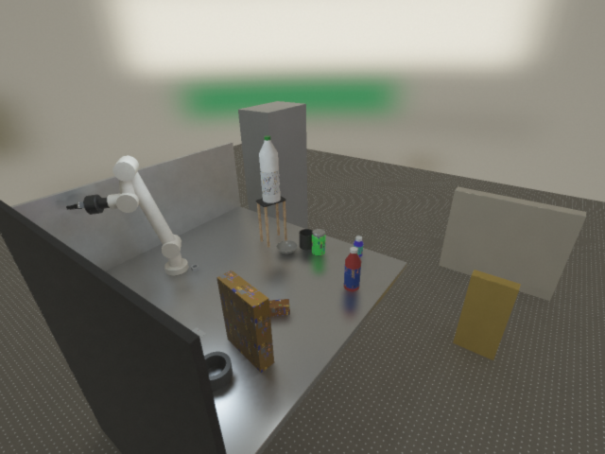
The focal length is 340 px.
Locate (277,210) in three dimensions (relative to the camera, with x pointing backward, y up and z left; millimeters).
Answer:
(-1753, 86, 131)

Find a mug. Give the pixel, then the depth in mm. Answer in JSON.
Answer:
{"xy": [305, 238], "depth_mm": 1660}

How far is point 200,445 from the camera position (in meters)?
0.741

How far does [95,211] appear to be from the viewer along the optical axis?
1.309m

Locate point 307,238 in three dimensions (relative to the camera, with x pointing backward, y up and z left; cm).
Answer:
(-166.0, -5.9, -2.6)

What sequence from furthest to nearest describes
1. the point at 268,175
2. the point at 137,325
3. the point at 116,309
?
the point at 268,175 → the point at 116,309 → the point at 137,325

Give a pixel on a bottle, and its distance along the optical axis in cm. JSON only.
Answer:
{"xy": [352, 270], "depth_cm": 135.1}

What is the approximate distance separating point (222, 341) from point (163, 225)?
0.572 m

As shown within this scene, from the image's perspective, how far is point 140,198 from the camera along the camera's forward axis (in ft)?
4.400

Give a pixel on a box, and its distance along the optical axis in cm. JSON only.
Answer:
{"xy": [247, 320], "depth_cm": 99.3}

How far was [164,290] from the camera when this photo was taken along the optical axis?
142.9 cm

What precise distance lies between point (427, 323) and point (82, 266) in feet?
7.474

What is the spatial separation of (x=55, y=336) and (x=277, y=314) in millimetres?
987

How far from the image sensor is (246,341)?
3.476 ft

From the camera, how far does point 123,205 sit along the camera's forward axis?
51.53 inches

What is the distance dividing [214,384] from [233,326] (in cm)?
17.8

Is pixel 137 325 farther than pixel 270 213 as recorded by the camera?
No

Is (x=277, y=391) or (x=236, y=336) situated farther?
(x=236, y=336)

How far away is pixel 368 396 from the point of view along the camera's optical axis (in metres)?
1.935

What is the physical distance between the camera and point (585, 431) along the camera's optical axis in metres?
1.739
